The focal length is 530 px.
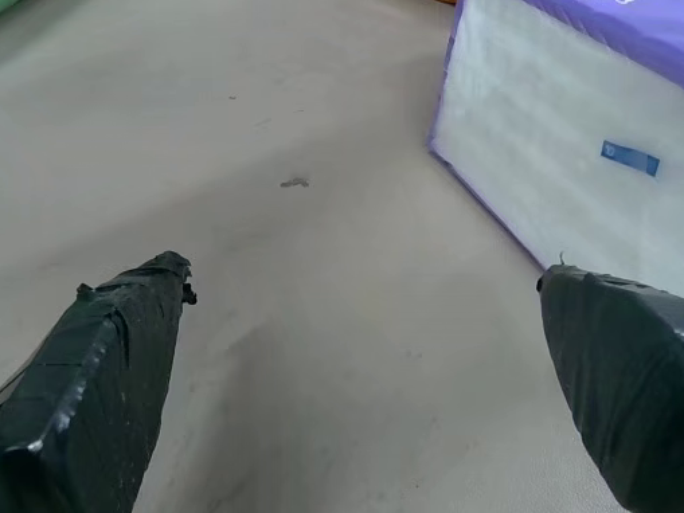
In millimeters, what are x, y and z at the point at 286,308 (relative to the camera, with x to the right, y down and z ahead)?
(-14, 13, 134)

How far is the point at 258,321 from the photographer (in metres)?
0.130

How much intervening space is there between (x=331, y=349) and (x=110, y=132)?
0.111 meters

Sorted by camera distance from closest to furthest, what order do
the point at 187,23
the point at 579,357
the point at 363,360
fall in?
the point at 579,357 < the point at 363,360 < the point at 187,23

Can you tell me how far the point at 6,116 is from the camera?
0.178 m

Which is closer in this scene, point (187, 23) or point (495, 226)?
point (495, 226)

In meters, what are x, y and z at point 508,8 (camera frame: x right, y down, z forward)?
(0.044, -0.065, 0.140)

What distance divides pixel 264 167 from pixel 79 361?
117 mm

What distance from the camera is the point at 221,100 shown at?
0.191 m

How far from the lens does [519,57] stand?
5.57 inches

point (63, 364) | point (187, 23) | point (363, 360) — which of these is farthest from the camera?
point (187, 23)

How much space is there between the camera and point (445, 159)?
17.7 centimetres

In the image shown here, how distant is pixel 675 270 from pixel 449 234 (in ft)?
0.190

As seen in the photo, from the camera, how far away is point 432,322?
0.443ft

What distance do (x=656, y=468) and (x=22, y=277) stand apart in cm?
13.8

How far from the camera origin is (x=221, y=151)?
0.567 ft

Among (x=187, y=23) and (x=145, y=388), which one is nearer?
(x=145, y=388)

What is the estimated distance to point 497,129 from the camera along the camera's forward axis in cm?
15.4

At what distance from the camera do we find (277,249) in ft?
0.482

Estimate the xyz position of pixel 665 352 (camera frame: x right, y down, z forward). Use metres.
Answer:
(0.040, 0.012, 0.068)

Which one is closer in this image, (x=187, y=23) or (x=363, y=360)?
(x=363, y=360)

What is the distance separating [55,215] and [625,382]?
14.3cm
